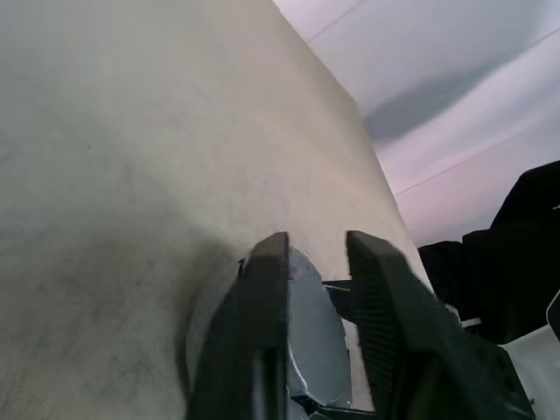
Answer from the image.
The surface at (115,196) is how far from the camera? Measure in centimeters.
approximately 14.3cm

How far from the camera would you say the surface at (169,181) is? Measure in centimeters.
approximately 17.4cm

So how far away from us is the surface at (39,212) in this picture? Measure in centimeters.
approximately 11.5cm

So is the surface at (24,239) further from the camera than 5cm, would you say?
yes

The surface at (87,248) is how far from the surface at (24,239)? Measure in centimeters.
approximately 2.0cm

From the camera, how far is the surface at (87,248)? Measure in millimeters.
approximately 121mm

